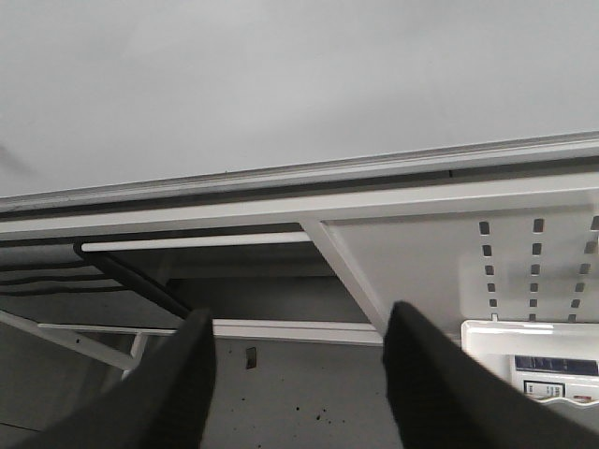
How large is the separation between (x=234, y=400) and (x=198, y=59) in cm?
110.5

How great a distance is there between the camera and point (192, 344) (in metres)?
0.092

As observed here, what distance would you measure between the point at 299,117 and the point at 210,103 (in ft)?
0.193

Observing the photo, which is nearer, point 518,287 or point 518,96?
point 518,96

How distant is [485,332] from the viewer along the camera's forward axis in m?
0.585

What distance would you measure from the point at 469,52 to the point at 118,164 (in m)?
0.273

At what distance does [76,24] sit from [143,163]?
124 mm

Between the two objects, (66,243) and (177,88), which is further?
(66,243)

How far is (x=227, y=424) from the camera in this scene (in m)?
1.178

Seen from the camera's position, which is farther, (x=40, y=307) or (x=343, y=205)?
(x=40, y=307)

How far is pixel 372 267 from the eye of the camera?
490 millimetres

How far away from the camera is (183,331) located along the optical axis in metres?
0.097

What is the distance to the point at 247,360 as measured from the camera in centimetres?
124.8

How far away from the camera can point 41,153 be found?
376 mm

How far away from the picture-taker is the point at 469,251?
1.428 ft

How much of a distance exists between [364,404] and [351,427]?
0.194 ft

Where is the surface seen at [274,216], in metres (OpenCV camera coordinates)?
(-0.025, 0.001, 0.404)

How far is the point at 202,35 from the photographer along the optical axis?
25.2 centimetres

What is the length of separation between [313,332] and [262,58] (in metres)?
0.535

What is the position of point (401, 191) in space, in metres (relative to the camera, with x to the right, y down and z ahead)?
(0.077, -0.019, 0.362)

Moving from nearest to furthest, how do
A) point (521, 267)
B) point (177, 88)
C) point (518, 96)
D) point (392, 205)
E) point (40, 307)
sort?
1. point (518, 96)
2. point (177, 88)
3. point (392, 205)
4. point (521, 267)
5. point (40, 307)

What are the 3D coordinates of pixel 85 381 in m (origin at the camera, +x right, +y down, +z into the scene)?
(-0.589, 0.450, 1.252)

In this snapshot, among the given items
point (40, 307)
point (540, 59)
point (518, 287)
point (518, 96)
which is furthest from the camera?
point (40, 307)
